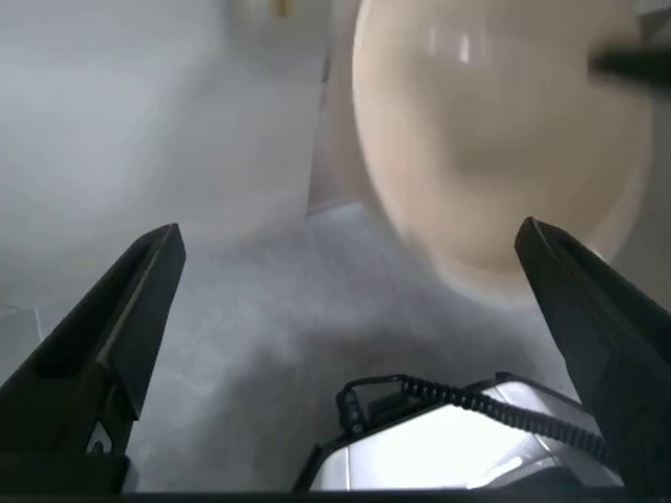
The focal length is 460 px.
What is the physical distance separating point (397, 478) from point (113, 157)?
0.426 m

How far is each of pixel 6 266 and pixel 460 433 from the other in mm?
525

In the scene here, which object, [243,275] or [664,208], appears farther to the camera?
[243,275]

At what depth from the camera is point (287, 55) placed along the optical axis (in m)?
0.308

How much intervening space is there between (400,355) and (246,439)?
11.09 inches

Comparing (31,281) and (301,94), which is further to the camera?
(31,281)

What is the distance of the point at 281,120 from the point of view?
39.2 cm

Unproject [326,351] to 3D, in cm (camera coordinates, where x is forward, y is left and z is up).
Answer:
(74.7, 1.6, -16.4)

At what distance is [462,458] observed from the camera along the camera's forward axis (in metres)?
0.499

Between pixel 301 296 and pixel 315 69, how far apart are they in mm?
469

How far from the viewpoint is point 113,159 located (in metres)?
0.352

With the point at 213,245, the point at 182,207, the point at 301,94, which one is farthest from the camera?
the point at 213,245

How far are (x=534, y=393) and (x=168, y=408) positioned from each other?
1.717 feet

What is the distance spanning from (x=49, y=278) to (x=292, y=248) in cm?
35.9

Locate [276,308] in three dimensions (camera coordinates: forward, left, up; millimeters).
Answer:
(746, 99, -93)

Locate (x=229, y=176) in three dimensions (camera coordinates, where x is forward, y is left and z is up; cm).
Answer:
(46.3, 10.9, 7.7)

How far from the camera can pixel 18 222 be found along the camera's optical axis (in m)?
0.392

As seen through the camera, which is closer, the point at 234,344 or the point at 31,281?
the point at 31,281

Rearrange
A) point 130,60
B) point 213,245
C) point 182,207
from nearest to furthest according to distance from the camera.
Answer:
point 130,60 < point 182,207 < point 213,245

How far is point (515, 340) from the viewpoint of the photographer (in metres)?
0.799

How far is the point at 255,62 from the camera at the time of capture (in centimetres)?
30.1

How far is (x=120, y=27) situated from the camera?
0.234m

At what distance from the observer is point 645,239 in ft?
1.982
